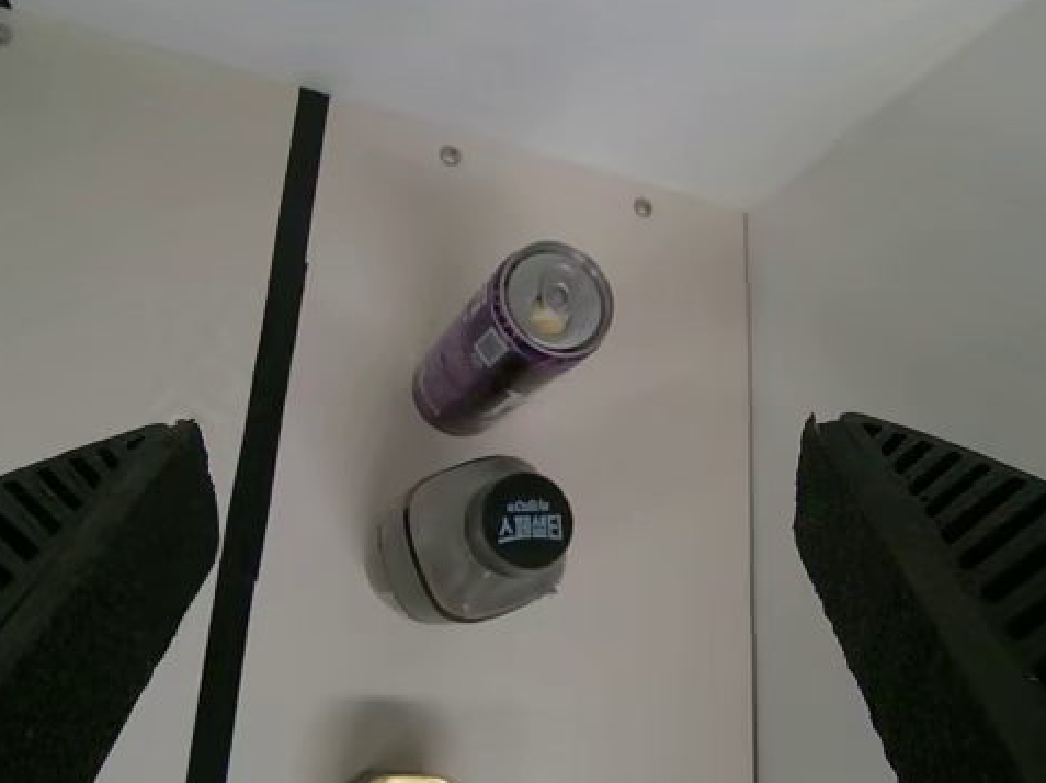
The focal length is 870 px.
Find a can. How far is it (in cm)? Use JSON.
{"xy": [538, 316], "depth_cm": 37.5}
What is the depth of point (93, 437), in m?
0.426
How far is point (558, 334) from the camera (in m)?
0.376
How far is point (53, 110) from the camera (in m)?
0.462
